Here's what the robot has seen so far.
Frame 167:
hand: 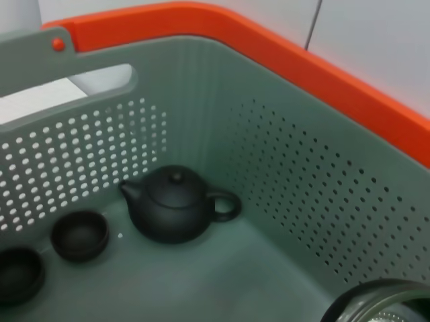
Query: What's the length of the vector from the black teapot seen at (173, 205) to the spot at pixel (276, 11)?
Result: 7.3 inches
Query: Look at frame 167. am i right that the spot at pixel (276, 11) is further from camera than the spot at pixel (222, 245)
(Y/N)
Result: N
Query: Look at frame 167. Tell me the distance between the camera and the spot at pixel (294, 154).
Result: 12.8 inches
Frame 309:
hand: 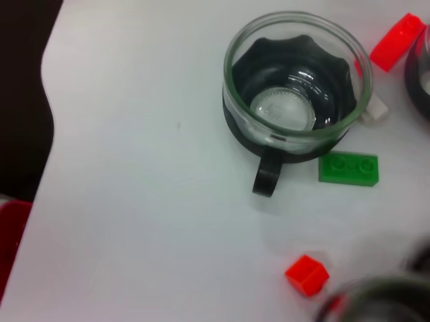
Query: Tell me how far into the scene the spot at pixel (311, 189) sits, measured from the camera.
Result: 9.5 inches
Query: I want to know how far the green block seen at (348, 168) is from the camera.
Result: 9.5 inches
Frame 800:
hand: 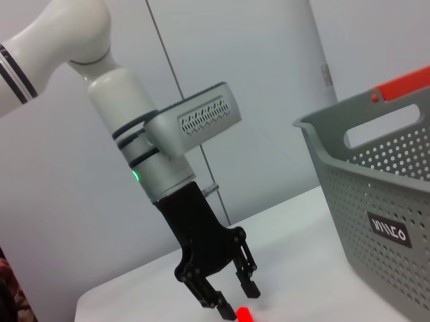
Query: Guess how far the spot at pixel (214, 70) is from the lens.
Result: 31.1 inches
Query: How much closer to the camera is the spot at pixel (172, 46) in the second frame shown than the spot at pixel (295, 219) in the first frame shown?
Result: 3.3 inches
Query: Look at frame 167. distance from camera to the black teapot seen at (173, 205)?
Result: 14.5 inches
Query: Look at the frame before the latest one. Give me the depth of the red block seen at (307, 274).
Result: 8.5 inches
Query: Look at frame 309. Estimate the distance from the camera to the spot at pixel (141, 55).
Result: 10.8 inches
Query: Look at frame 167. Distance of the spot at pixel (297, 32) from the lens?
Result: 11.5 inches
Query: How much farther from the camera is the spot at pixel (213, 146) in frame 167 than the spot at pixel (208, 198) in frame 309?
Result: 6.2 inches
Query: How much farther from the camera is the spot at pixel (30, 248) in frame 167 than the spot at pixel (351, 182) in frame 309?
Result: 4.1 inches
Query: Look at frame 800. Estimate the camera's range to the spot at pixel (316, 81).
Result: 32.3 inches
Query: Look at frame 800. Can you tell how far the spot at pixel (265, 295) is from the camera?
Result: 20.5 inches
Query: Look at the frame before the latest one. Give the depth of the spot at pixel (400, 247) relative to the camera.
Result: 9.1 inches
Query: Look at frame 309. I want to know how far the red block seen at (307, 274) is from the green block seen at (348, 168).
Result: 2.7 inches
